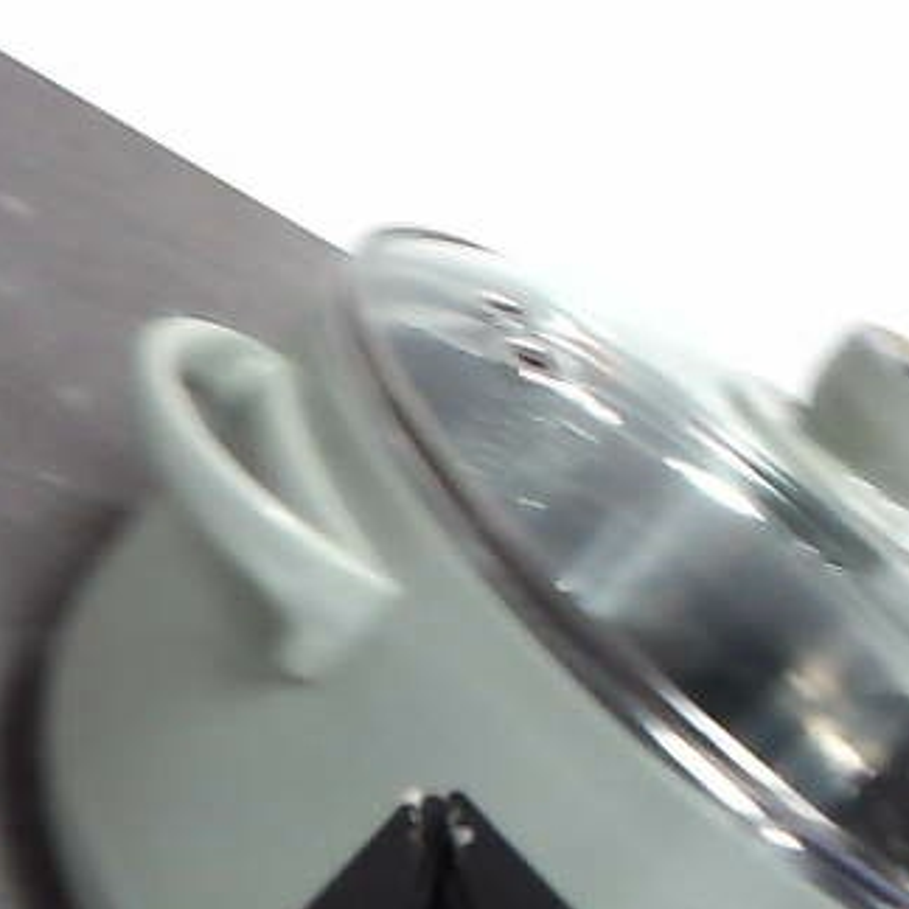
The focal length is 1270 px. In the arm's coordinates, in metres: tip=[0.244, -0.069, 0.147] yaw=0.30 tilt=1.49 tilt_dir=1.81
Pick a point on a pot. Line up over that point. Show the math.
Pot: pixel (450, 548)
Where the gripper would land: below the image
Offset right in the image ~ 0.003 m
Offset up in the image ~ 0.078 m
Image right, in the arm's axes = (cos(yaw), sin(yaw)) = (cos(0.30), sin(0.30)) = (0.955, 0.296)
Image up, in the arm's axes = (-sin(yaw), cos(yaw)) = (-0.296, 0.955)
Move = offset right * image right + offset up * image up = 0.003 * (0.955, 0.296) + 0.078 * (-0.296, 0.955) = (-0.020, 0.075) m
Goal = tip + move = (0.244, -0.069) + (-0.020, 0.075) = (0.224, 0.006) m
Length of the move = sqrt((-0.020)**2 + 0.075**2) = 0.078 m
Already lined up (within 0.02 m)? 0.078 >= 0.02, so no
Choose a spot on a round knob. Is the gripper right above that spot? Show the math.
Round knob: pixel (893, 411)
Where the gripper would land: below the image
Offset right in the image ~ 0.078 m
Offset up in the image ~ 0.145 m
Image right, in the arm's axes = (cos(yaw), sin(yaw)) = (cos(0.30), sin(0.30)) = (0.955, 0.296)
Image up, in the arm's axes = (-sin(yaw), cos(yaw)) = (-0.296, 0.955)
Move = offset right * image right + offset up * image up = 0.078 * (0.955, 0.296) + 0.145 * (-0.296, 0.955) = (0.032, 0.162) m
Goal = tip + move = (0.244, -0.069) + (0.032, 0.162) = (0.276, 0.093) m
Length of the move = sqrt(0.032**2 + 0.162**2) = 0.165 m
Lined up (within 0.02 m)? 0.165 >= 0.02, so no
